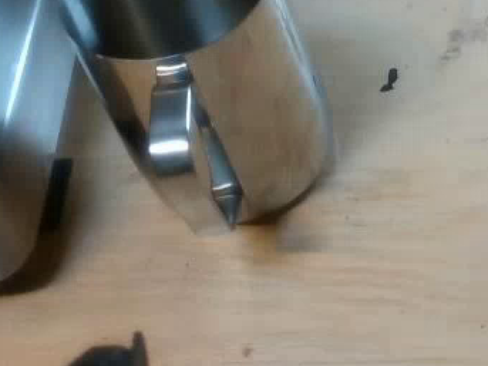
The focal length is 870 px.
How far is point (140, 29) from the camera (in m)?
0.308
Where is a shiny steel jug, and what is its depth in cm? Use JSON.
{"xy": [179, 26], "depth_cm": 31.6}
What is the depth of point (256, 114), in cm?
29.2
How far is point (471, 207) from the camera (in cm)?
32.3
